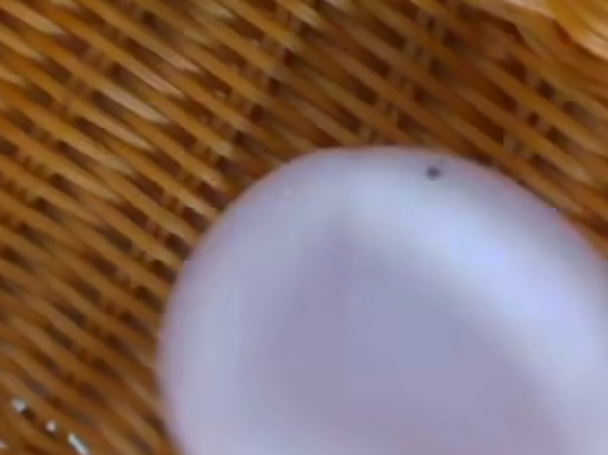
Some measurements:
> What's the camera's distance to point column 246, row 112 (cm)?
17.9cm.
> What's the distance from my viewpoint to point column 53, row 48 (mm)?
The depth is 180mm.
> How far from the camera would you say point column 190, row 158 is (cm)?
It's about 18.1cm away.
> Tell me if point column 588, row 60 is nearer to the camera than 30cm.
yes
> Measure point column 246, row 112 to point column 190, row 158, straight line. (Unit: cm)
Roughly 1.3cm.
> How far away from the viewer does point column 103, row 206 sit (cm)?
Depth: 18.4cm.
